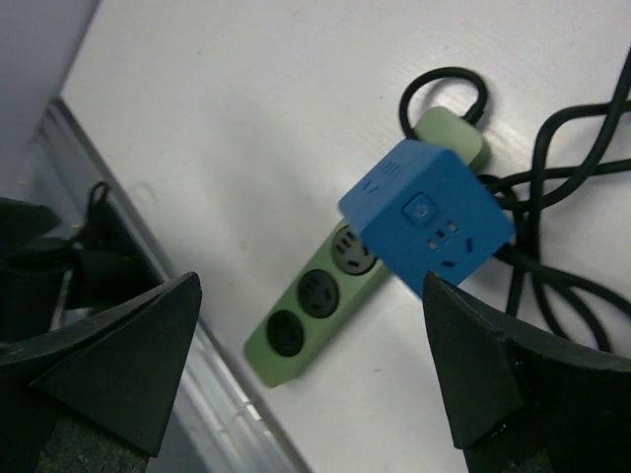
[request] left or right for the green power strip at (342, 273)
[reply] With respect to the fingers, the green power strip at (342, 273) is located on the right.
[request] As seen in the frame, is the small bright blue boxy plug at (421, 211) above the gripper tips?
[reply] Yes.
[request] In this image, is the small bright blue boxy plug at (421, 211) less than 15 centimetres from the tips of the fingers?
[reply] Yes
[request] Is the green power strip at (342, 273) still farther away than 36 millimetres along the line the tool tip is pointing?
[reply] Yes
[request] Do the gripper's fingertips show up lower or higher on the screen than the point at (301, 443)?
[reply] In the photo, the gripper's fingertips appear higher than the point at (301, 443).
